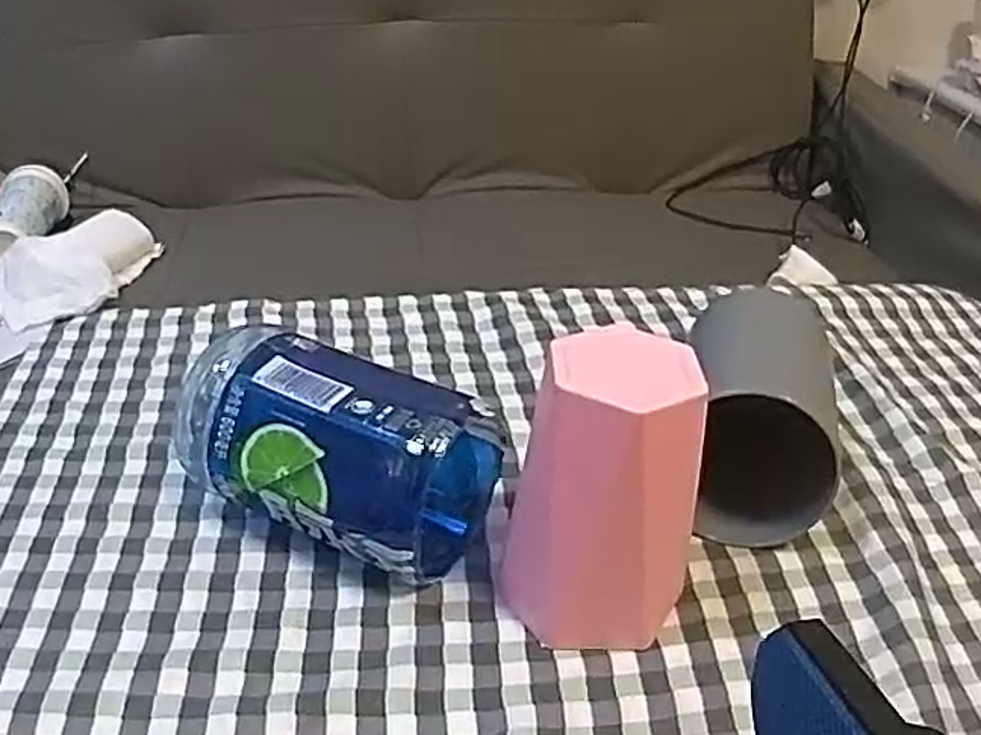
Q: To start with the rightmost of the two items in the image, which should the arm pick up, the blue plastic bottle at (339, 448) or the grey cup at (768, 437)?
(A) the grey cup
(B) the blue plastic bottle
A: A
Q: Would it be false to say the pink faceted cup at (604, 490) is to the right of the blue plastic bottle at (339, 448) from the camera's view?
(A) no
(B) yes
A: A
Q: After the wrist spins the camera half a turn around its viewing axis, where would the grey cup at (768, 437) be relative to the pink faceted cup at (604, 490): left or right?
(A) left
(B) right
A: A
